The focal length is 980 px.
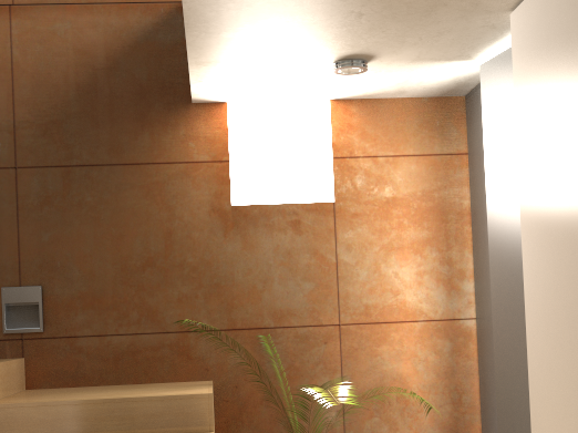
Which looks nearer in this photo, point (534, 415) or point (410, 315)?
point (534, 415)

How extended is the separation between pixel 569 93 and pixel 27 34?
334 cm

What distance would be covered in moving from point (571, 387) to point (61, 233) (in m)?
3.12

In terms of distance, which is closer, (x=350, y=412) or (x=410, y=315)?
(x=350, y=412)

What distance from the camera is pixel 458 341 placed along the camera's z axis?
18.7ft

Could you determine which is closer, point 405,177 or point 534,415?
point 534,415

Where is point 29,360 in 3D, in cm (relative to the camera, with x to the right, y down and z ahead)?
(-146, 81, 550)

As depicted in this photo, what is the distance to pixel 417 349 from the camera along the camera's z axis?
5675 millimetres

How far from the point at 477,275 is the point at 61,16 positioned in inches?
111

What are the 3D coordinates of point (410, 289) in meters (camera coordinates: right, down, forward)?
(0.71, 0.43, 5.71)

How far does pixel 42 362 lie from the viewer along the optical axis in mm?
5506

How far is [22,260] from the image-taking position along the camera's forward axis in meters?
5.56

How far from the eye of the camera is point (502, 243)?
189 inches

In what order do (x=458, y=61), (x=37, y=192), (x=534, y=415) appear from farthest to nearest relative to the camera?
1. (x=37, y=192)
2. (x=458, y=61)
3. (x=534, y=415)

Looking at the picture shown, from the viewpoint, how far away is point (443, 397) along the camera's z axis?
223 inches

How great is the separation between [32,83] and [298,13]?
2121mm

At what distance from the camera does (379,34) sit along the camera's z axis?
4.53 metres

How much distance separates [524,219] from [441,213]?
5.47ft

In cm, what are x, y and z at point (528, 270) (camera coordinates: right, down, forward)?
(100, 23, 406)

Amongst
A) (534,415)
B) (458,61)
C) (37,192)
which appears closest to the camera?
(534,415)

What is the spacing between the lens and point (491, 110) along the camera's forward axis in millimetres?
4911

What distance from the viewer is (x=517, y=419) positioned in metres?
4.64

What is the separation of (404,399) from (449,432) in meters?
0.33
